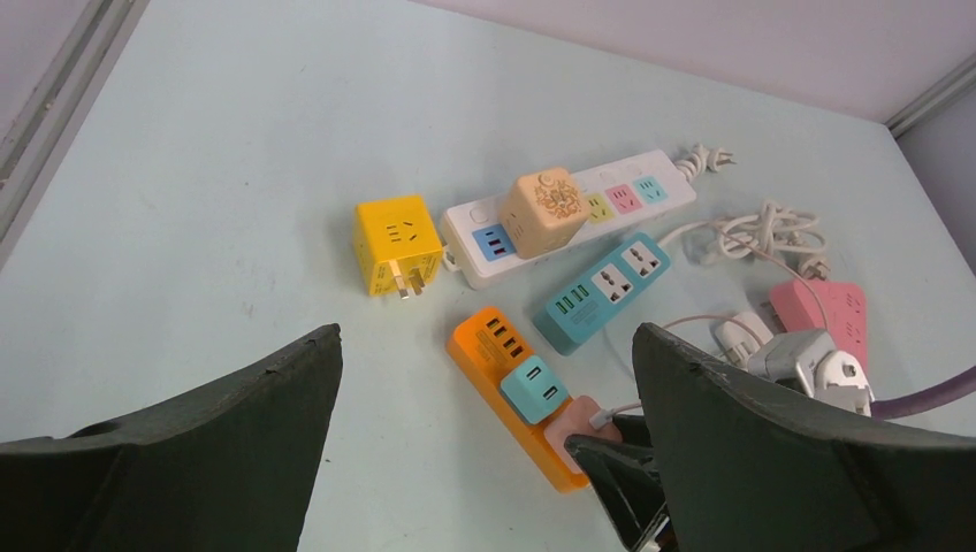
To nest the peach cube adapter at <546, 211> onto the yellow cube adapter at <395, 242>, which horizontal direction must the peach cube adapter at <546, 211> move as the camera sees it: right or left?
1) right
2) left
2) left
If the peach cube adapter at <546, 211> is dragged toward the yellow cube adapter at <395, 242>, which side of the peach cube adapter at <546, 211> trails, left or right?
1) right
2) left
1) right
